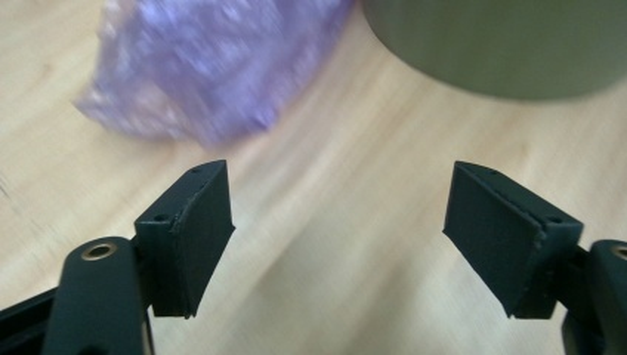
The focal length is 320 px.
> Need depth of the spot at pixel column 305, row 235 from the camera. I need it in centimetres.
It's about 13.2 centimetres away.
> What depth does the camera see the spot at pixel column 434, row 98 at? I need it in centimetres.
I'd estimate 16.6 centimetres.
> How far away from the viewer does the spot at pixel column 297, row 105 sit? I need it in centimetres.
Its depth is about 16.6 centimetres.
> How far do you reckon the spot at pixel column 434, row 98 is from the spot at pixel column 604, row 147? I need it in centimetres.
About 7.9 centimetres, straight-line.
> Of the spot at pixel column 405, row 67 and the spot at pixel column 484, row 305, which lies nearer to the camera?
Closer: the spot at pixel column 484, row 305
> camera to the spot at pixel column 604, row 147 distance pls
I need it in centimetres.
That's 14.7 centimetres.
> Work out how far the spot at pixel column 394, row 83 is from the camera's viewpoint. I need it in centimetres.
It's 17.2 centimetres away.
